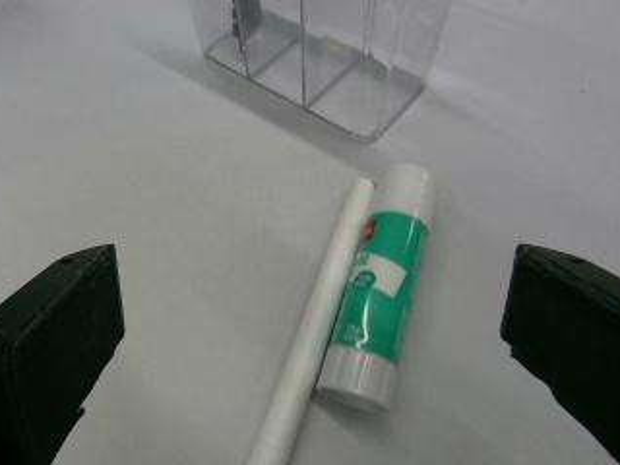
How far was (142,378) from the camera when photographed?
6.28 inches

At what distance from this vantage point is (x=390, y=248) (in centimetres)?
16.1

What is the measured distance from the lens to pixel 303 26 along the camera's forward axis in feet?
0.602

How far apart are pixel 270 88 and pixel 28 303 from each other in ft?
0.654

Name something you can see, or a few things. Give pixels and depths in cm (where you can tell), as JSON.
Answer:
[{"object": "white pen", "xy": [318, 330], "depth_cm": 16.5}, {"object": "clear organizer", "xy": [328, 59]}, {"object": "glue stick", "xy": [376, 291], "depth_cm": 15.2}, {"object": "white counter", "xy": [103, 175], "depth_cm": 21.1}]

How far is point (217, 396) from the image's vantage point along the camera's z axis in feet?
0.514

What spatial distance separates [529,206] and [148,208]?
7.03 inches

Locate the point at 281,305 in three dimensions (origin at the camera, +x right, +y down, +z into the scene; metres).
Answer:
(-0.012, 0.030, 0.175)

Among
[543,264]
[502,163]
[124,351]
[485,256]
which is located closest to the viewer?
[543,264]

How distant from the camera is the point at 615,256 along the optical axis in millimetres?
187

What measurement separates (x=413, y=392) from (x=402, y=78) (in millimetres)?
136

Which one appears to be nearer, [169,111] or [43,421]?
[43,421]

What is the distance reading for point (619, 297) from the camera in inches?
2.86

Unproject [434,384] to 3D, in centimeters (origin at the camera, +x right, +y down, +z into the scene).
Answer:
(4.6, 5.6, 16.0)

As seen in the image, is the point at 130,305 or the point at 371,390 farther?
the point at 130,305

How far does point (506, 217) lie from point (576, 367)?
12.9 centimetres

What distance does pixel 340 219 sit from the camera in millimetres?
192

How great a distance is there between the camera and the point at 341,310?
0.512ft
